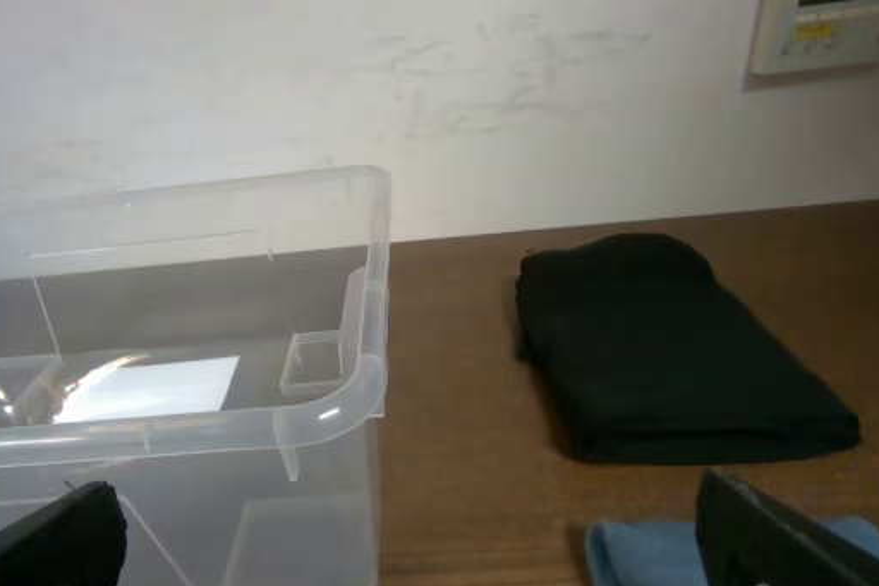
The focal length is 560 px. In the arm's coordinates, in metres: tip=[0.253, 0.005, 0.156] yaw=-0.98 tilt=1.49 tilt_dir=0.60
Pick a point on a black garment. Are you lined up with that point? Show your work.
Black garment: pixel (678, 385)
Spot straight below the gripper: below the image
Gap right in the image ≈ 0.155 m
Gap up in the image ≈ 0.193 m
Image right, in the arm's axes = (cos(yaw), sin(yaw)) = (cos(-0.98), sin(-0.98)) = (0.557, -0.830)
Image up, in the arm's axes = (-sin(yaw), cos(yaw)) = (0.830, 0.557)
Move = gap right * image right + gap up * image up = 0.155 * (0.557, -0.830) + 0.193 * (0.830, 0.557) = (0.247, -0.021) m
Goal = tip + move = (0.253, 0.005) + (0.247, -0.021) = (0.500, -0.016) m
Distance to move = sqrt(0.247^2 + (-0.021)^2) = 0.248 m
Lined up (within 0.02 m)? 0.248 >= 0.02, so no
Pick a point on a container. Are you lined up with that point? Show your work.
Container: pixel (126, 341)
Spot straight below the gripper: below the image
Gap right in the image ≈ -0.245 m
Gap up in the image ≈ 0.338 m
Image right, in the arm's axes = (cos(yaw), sin(yaw)) = (cos(-0.98), sin(-0.98)) = (0.557, -0.830)
Image up, in the arm's axes = (-sin(yaw), cos(yaw)) = (0.830, 0.557)
Move = gap right * image right + gap up * image up = -0.245 * (0.557, -0.830) + 0.338 * (0.830, 0.557) = (0.144, 0.392) m
Goal = tip + move = (0.253, 0.005) + (0.144, 0.392) = (0.397, 0.397) m
Distance to move = sqrt(0.144^2 + 0.392^2) = 0.418 m
Lined up (within 0.02 m)? 0.418 >= 0.02, so no
